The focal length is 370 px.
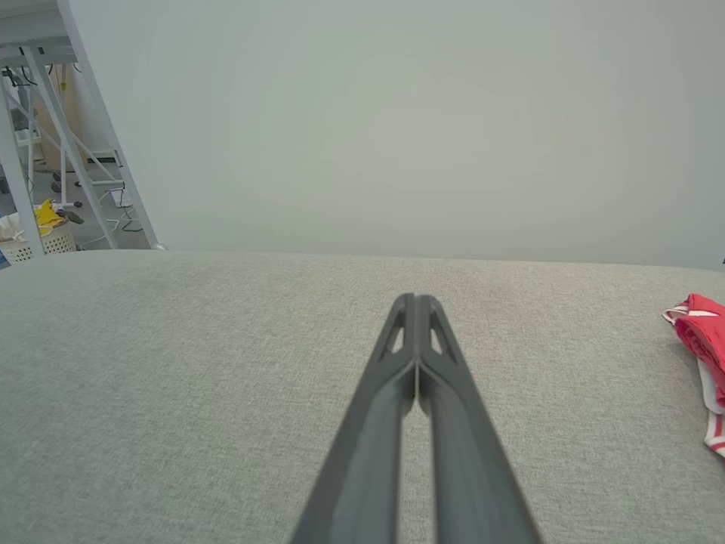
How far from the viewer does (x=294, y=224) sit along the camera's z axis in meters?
0.768

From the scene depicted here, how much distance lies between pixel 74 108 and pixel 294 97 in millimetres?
2932

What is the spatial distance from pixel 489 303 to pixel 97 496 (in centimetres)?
33.1

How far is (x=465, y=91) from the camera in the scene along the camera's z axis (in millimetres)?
549

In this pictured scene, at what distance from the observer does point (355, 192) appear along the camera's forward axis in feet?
2.266

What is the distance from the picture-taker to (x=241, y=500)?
0.220 m

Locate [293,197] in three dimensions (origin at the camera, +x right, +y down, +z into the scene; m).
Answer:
(-0.133, -0.144, 0.737)

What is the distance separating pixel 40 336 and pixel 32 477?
18.5 cm

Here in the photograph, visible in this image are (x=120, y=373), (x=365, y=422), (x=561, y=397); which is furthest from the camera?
(x=120, y=373)

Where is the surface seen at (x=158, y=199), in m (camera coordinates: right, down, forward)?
(-0.440, -0.157, 0.848)

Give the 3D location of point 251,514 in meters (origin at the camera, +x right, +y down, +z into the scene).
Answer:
(-0.062, 0.136, 0.213)

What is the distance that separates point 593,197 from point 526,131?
0.521 ft

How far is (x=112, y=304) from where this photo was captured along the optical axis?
1.396ft

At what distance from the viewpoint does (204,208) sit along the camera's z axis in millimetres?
818

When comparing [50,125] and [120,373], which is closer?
[120,373]

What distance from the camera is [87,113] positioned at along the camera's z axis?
107.81 inches

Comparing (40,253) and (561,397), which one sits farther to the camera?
(40,253)

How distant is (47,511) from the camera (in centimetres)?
23.1

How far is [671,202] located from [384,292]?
0.509m

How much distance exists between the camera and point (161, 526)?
8.47 inches

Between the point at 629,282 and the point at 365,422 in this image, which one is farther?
the point at 629,282

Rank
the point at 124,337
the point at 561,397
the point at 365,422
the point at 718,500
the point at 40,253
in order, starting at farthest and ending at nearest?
the point at 40,253
the point at 124,337
the point at 561,397
the point at 718,500
the point at 365,422

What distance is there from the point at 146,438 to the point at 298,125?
1.774 feet
